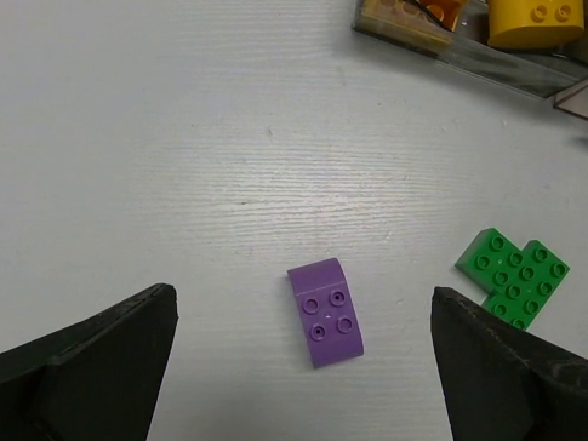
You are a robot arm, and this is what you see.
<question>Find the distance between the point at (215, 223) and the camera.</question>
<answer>About 317 millimetres</answer>
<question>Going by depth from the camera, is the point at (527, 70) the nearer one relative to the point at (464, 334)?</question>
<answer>No</answer>
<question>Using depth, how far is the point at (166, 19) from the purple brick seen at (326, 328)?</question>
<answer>About 235 millimetres</answer>
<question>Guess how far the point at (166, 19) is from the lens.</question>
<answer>About 336 millimetres</answer>
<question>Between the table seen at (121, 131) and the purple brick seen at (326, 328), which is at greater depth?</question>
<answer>The table</answer>
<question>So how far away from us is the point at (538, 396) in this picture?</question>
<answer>About 73 millimetres</answer>
